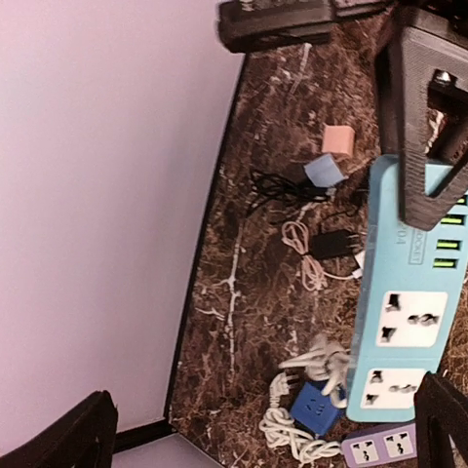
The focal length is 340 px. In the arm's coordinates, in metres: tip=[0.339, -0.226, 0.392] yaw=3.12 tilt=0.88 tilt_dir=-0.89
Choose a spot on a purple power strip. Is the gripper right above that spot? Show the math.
Purple power strip: at (382, 444)
Going straight down, the gripper lands at: (359, 362)
Error right in the image: about -0.054 m (measured in the arm's xy plane; from this camera angle, the point appears right of the landing spot)
Error up in the image: about -0.161 m
Image right, in the arm's axes = (cos(yaw), sin(yaw)) = (cos(3.12), sin(3.12)) = (-1.000, 0.022)
Image up, in the arm's axes = (-sin(yaw), cos(yaw)) = (-0.022, -1.000)
Move = error right * image right + error up * image up = -0.054 * (-1.000, 0.022) + (-0.161) * (-0.022, -1.000) = (0.058, 0.160) m
Goal = tip + move = (0.339, -0.226) + (0.058, 0.160) = (0.397, -0.066) m
Distance to move = sqrt(0.058^2 + 0.160^2) = 0.170 m
Lined up (within 0.02 m)? 0.170 >= 0.02, so no
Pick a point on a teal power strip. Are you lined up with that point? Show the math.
Teal power strip: at (414, 268)
Going straight down, the gripper lands at: (359, 362)
Error right in the image: about 0.035 m
Error up in the image: about 0.047 m
Image right, in the arm's axes = (cos(yaw), sin(yaw)) = (cos(3.12), sin(3.12)) = (-1.000, 0.022)
Image up, in the arm's axes = (-sin(yaw), cos(yaw)) = (-0.022, -1.000)
Move = error right * image right + error up * image up = 0.035 * (-1.000, 0.022) + 0.047 * (-0.022, -1.000) = (-0.036, -0.046) m
Goal = tip + move = (0.339, -0.226) + (-0.036, -0.046) = (0.303, -0.272) m
Distance to move = sqrt((-0.036)^2 + (-0.046)^2) = 0.058 m
Lined up (within 0.02 m)? 0.058 >= 0.02, so no
